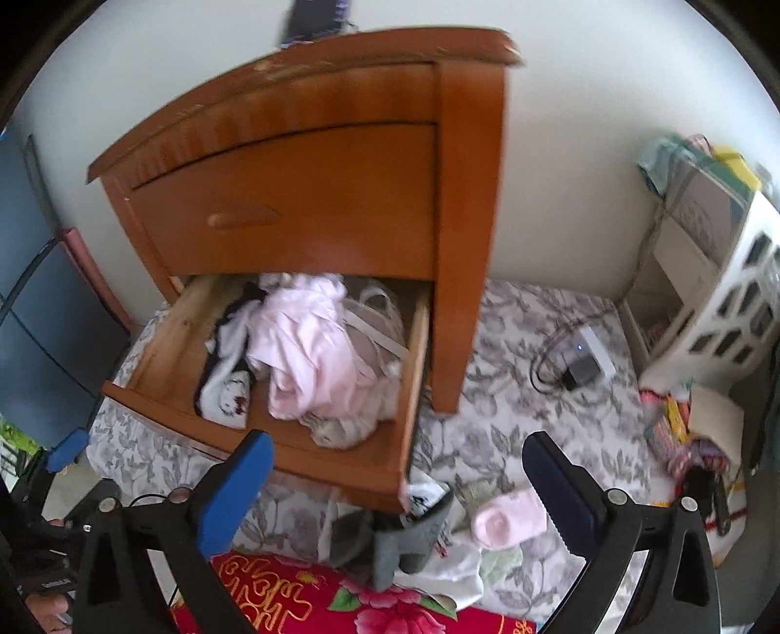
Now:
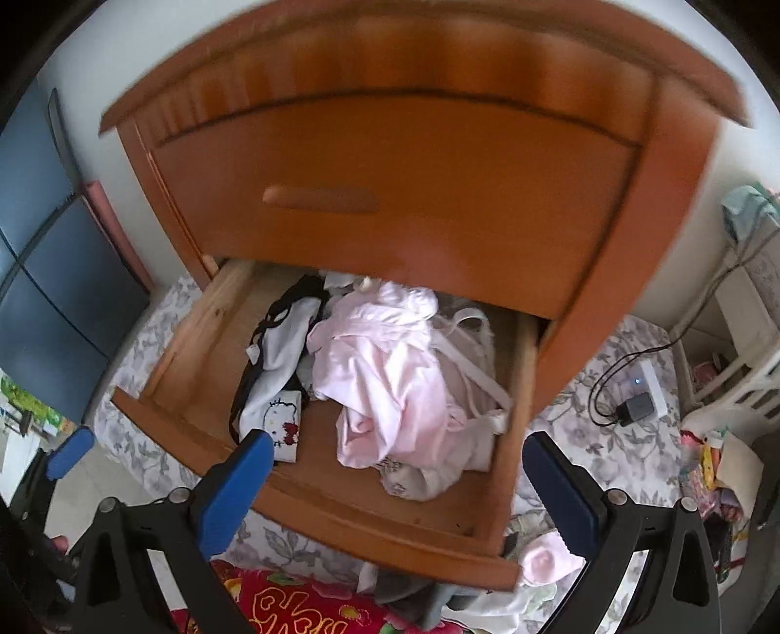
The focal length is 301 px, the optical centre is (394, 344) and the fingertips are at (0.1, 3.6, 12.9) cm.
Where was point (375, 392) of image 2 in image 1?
[291, 353]
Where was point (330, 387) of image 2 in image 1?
[258, 354]
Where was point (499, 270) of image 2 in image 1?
[371, 246]
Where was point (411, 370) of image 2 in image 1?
[320, 335]
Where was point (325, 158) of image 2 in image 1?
[242, 189]
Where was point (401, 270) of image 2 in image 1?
[308, 263]
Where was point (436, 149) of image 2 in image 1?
[307, 169]
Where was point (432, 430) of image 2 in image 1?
[343, 384]
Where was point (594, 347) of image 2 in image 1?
[476, 298]
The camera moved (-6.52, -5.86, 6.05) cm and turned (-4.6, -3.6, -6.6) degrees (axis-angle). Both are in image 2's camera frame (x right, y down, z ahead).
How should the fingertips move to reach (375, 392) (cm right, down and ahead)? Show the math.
Match in image 1: (291, 353)
Lens distortion: small
With the camera's turn undone = (291, 353) rotated by (4.6, 3.6, 6.6) degrees = (312, 318)
Parallax in y = 318 − 392 = -74 px
Pixels from centre = 318 − 344 = -26 px
Depth = (focal length × move down − pixels from centre × move ahead) ÷ parallax = (301 × (-5.86) − (-26) × 6.05) ÷ (-74) = (-1763.86 − (-157.3)) ÷ (-74) = -1606.56 ÷ (-74) = 21.7 cm
Right of the camera = (x − centre x) × depth ÷ focal length = (375 − 394) × 21.7 ÷ 301 = -1.4 cm
Down from the camera = (y − centre y) × depth ÷ focal length = (392 − 344) × 21.7 ÷ 301 = 3.5 cm
From the fingertips = (right, down, depth) − fingertips = (-1.4, 3.5, 21.7) − (0.1, 3.6, 12.9) = (-1.5, -0.1, 8.8) cm
Between the fingers? no
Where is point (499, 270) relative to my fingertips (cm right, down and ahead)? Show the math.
Match in image 1: (371, 246)
Lens distortion: too large to triangulate
Estimated depth ≈ 19.3 cm
Right of the camera ≈ 7.2 cm
Down from the camera ≈ -5.0 cm
From the fingertips = (right, down, depth) − fingertips = (7.2, -5.0, 19.3) − (0.1, 3.6, 12.9) = (7.1, -8.6, 6.4) cm
Between the fingers? no
